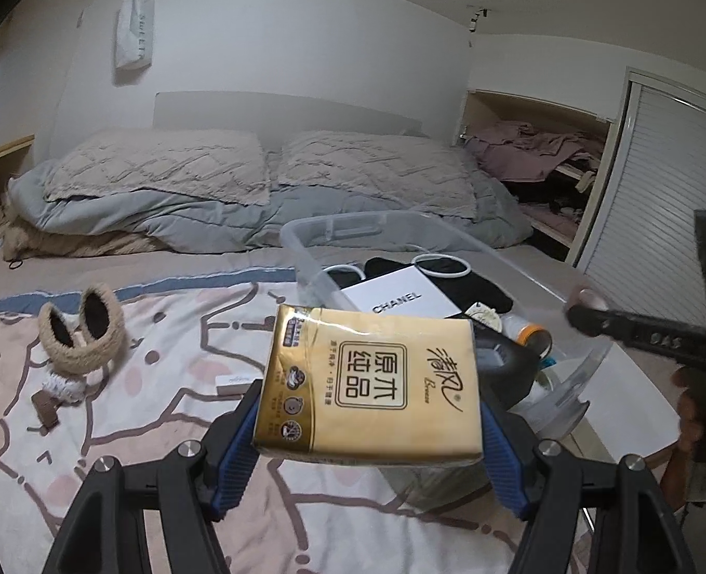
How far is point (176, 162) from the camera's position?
703mm

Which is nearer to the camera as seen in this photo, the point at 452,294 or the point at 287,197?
the point at 452,294

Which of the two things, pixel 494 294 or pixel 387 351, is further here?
pixel 494 294

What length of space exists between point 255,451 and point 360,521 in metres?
0.254

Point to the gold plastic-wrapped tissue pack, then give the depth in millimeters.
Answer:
(370, 387), 96 millimeters

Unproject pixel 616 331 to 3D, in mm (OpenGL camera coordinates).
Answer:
(178, -28, -160)

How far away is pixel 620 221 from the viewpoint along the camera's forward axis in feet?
2.626

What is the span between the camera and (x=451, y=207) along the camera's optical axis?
1.010 m

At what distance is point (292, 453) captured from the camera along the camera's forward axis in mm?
85

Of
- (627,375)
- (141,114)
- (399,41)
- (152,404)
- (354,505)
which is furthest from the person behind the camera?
(399,41)

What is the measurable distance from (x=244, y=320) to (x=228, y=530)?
33.7 centimetres

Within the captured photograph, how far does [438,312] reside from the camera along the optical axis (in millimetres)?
311

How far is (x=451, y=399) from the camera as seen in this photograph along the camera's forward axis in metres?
0.094

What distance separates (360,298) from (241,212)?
0.565 m

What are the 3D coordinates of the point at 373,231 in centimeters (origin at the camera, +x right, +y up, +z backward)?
(3.3, 8.9, -50.3)

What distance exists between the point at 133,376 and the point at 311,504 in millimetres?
298

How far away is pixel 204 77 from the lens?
0.891 m

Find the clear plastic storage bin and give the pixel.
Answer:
(318, 242)

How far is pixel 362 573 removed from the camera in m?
0.208
